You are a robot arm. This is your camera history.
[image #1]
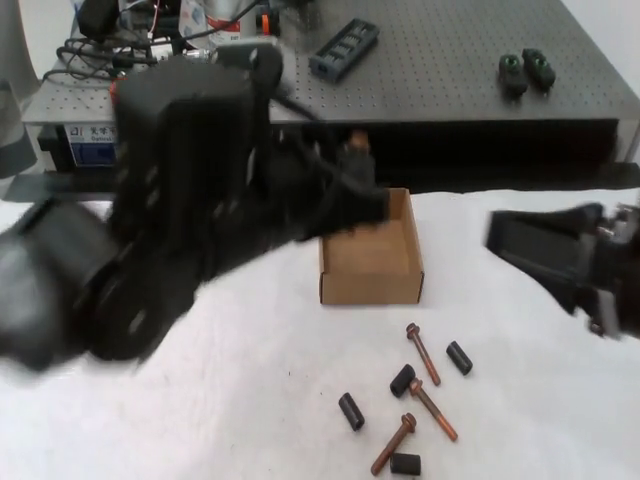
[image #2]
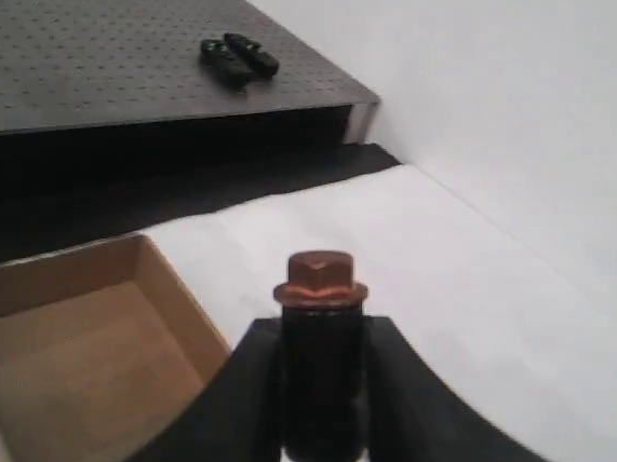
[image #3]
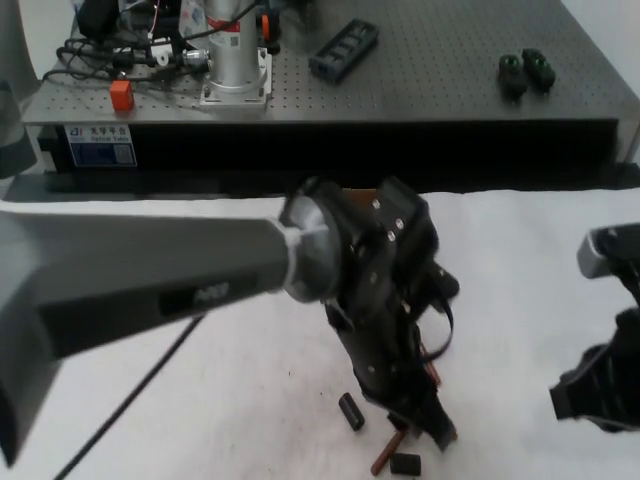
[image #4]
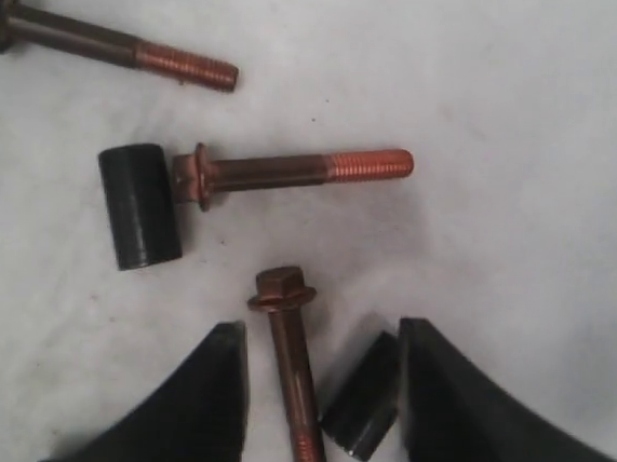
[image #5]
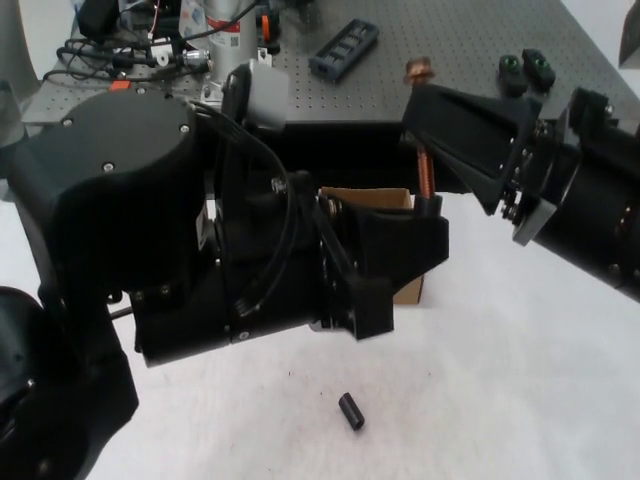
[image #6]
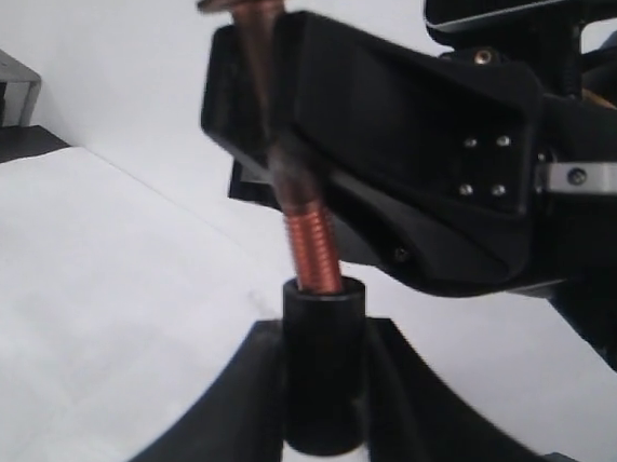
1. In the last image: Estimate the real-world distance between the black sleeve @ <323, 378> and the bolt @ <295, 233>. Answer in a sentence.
Between the black sleeve @ <323, 378> and the bolt @ <295, 233>, the distance is 1.1 inches.
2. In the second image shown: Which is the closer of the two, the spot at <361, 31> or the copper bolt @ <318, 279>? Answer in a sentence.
Between the copper bolt @ <318, 279> and the spot at <361, 31>, the nearer to the camera turns out to be the copper bolt @ <318, 279>.
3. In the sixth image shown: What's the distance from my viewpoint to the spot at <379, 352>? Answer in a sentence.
Along the camera's viewing axis, the spot at <379, 352> is 3.9 inches out.
